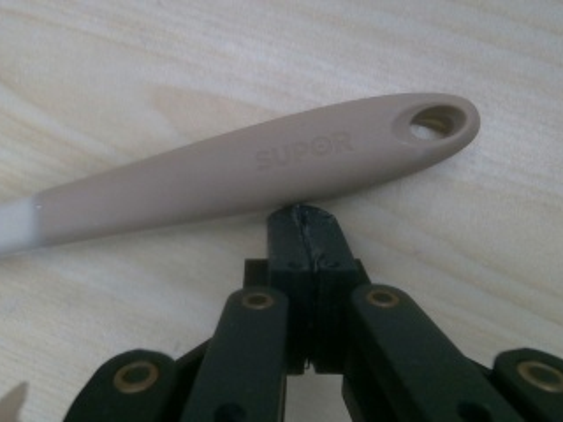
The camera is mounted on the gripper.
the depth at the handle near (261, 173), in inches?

About 3.7 inches from the camera.

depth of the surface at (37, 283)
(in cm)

Roughly 14.0 centimeters from the viewpoint.

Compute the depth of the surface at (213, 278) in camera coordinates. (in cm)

Roughly 11.6 centimeters.

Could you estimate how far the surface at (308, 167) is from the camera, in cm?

Depth: 9.2 centimeters.

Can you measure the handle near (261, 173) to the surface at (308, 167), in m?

Looks like 0.012 meters.

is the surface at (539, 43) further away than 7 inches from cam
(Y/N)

N

